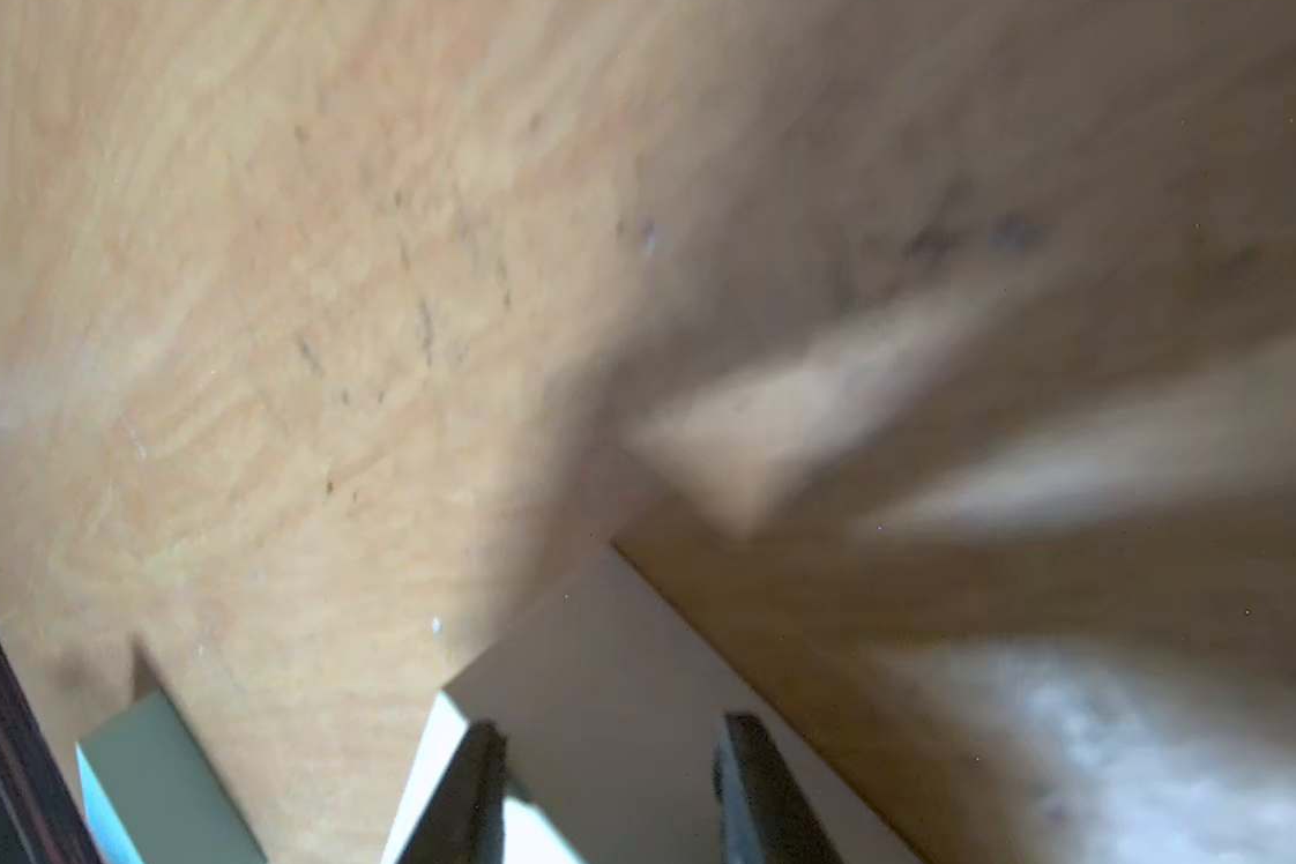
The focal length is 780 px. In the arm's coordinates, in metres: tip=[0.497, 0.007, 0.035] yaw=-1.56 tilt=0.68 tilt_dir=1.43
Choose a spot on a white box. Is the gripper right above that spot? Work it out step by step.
White box: pixel (608, 693)
Where the gripper would land: (626, 772)
Gap right in the picture ≈ -0.009 m
Gap up in the picture ≈ 0.000 m
Picture right, in the arm's axes = (cos(yaw), sin(yaw)) = (cos(-1.56), sin(-1.56)) = (0.011, -1.000)
Picture up, in the arm's axes = (-sin(yaw), cos(yaw)) = (1.000, 0.011)
Move = gap right × picture right + gap up × picture up = -0.009 × (0.011, -1.000) + 0.000 × (1.000, 0.011) = (0.000, 0.009) m
New position = tip + move = (0.497, 0.007) + (0.000, 0.009) = (0.497, 0.016) m
Length of the move = √(0.000² + 0.009²) = 0.009 m
Lined up (within 0.02 m)? 0.009 < 0.02, so yes
